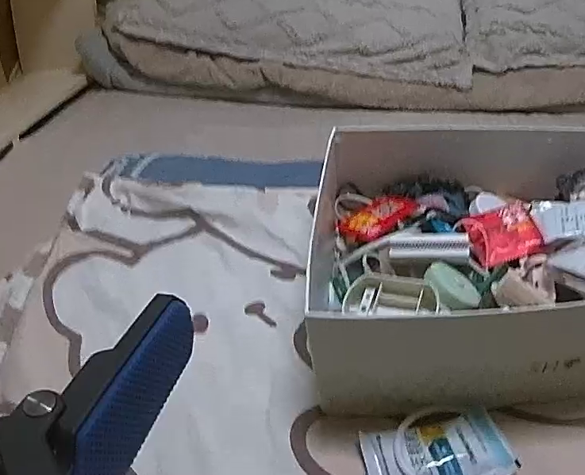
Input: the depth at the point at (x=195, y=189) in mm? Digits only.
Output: 561
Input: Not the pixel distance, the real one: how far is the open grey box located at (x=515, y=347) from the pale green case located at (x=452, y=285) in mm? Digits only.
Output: 72
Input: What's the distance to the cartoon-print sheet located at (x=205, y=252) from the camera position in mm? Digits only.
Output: 514
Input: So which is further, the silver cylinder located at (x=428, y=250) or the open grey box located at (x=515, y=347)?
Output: silver cylinder
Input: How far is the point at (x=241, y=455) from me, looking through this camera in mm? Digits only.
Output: 325
